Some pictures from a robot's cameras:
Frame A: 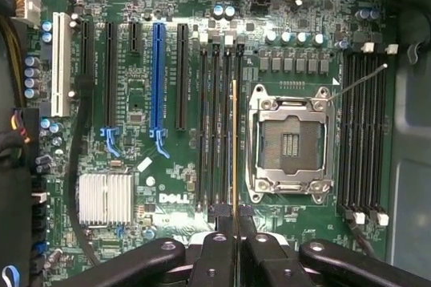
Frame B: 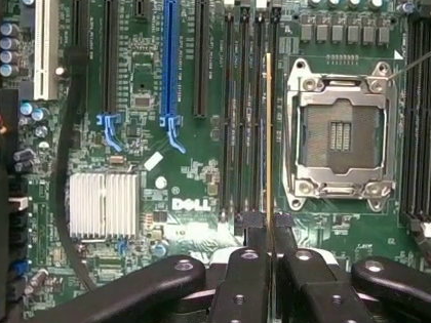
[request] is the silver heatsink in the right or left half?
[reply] left
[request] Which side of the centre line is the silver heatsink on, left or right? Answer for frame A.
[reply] left
